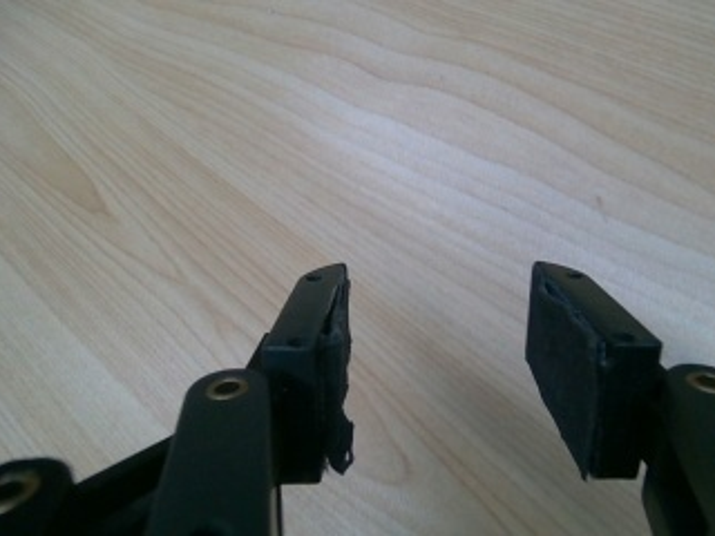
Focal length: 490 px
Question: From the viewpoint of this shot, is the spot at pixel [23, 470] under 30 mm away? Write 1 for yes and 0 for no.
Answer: 0

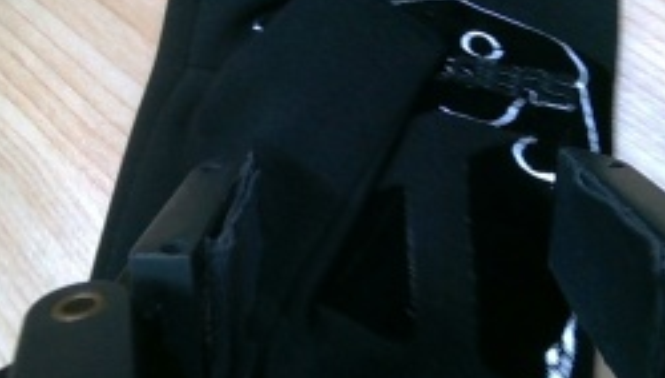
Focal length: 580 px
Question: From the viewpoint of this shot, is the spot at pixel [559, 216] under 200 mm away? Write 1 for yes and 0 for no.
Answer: 1

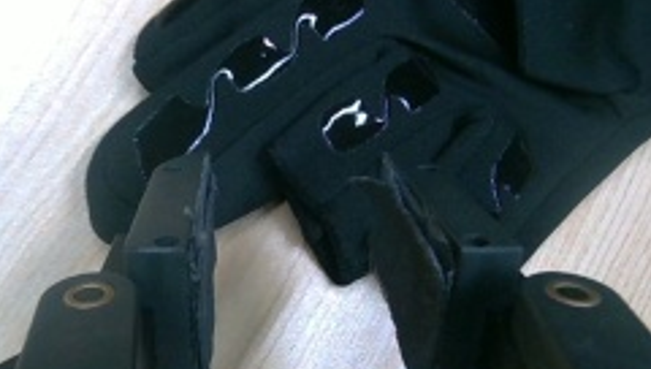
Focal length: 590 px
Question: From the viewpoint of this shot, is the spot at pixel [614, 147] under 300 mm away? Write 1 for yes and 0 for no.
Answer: 1

